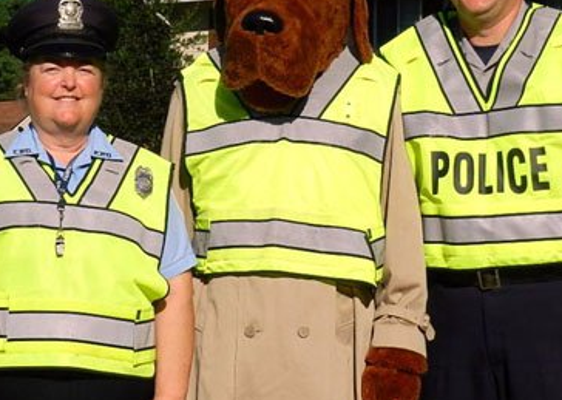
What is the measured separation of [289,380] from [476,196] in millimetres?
785

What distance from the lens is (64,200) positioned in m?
3.58

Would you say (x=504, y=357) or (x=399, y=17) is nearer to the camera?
(x=504, y=357)

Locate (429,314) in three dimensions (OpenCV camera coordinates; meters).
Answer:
(0.45, 0.34, 4.21)

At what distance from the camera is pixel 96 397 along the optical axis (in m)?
3.54

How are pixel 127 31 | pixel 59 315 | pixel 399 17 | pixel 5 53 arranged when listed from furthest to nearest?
pixel 5 53
pixel 399 17
pixel 127 31
pixel 59 315

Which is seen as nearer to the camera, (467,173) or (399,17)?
(467,173)

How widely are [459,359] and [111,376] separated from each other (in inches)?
43.1

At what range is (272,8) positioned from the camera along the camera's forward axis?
151 inches

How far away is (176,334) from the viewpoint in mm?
3644

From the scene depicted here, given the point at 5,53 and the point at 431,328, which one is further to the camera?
the point at 5,53

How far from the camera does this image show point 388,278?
3.95 metres

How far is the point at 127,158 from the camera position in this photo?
371 cm

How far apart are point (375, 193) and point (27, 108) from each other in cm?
100

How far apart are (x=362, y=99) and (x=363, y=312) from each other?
23.5 inches

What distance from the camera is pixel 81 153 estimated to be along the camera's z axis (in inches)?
145

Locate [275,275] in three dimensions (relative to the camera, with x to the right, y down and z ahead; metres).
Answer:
(-0.02, 0.21, 3.85)

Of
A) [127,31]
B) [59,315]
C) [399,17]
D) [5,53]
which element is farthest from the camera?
[5,53]

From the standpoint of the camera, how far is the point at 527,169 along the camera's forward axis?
408 cm

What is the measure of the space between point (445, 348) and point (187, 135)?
0.98m

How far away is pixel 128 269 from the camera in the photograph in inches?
141

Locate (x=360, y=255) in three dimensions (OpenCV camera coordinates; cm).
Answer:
(22, 15, 384)

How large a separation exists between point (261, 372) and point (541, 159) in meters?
1.03
